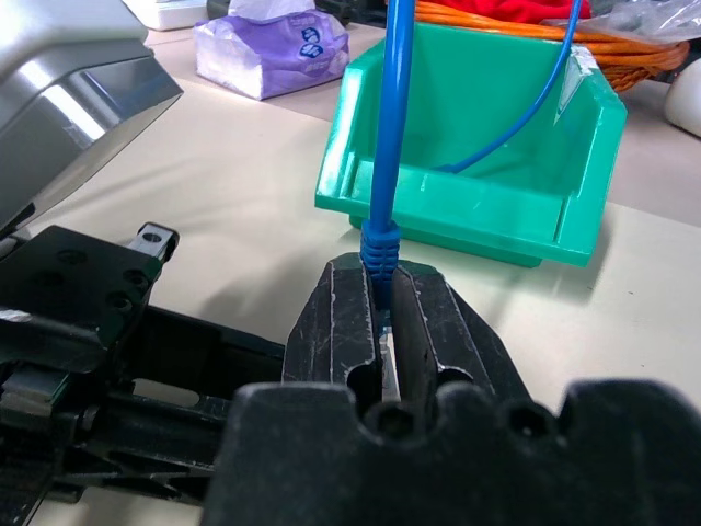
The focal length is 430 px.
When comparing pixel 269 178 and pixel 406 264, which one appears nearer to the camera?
pixel 406 264

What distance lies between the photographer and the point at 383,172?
0.09 m

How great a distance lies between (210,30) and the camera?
345 millimetres

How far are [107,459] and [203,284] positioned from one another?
0.09 metres

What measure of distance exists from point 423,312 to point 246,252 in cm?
12.8

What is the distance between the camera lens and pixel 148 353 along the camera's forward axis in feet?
0.41

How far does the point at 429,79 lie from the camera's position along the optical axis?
0.27 metres

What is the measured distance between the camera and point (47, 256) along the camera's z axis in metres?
0.10

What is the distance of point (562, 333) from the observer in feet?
0.55

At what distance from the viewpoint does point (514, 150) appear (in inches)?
10.73

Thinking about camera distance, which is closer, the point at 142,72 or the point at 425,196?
the point at 142,72

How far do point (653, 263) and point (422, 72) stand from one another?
16.8cm

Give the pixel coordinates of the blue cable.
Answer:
(389,132)

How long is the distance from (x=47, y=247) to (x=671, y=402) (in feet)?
0.41

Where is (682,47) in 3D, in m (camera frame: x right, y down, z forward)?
(0.250, -0.158, 0.316)

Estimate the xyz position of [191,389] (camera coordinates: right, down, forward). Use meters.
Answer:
(-0.044, 0.037, 0.129)

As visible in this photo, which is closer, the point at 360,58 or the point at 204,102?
the point at 360,58

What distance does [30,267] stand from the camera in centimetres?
9.8
